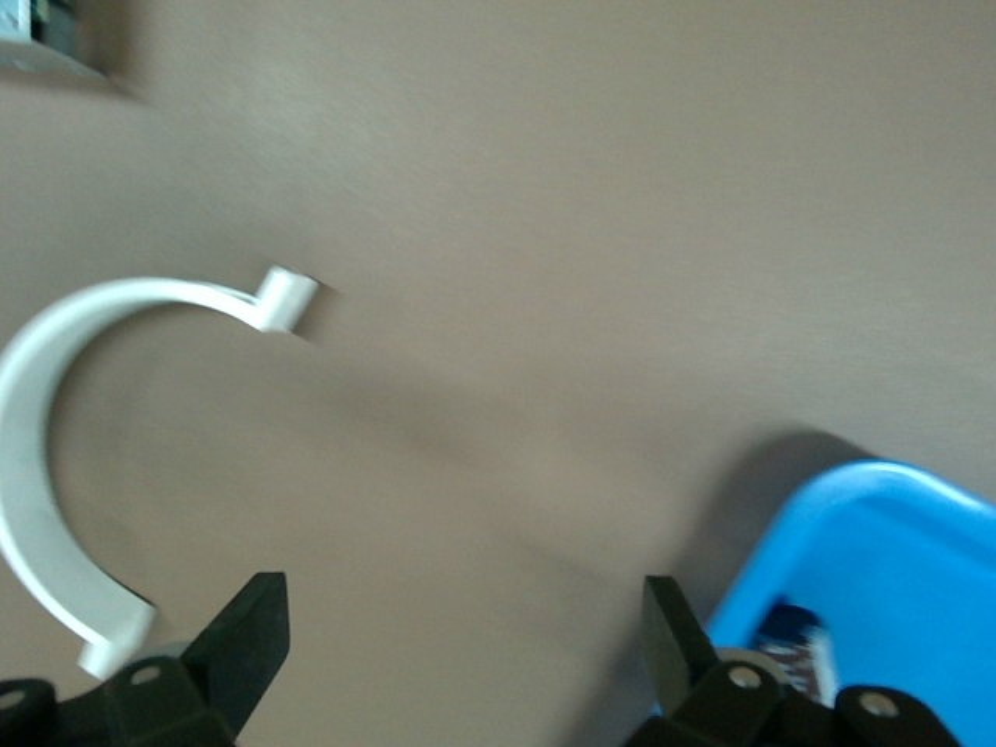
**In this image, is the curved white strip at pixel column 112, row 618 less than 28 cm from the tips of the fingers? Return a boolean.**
True

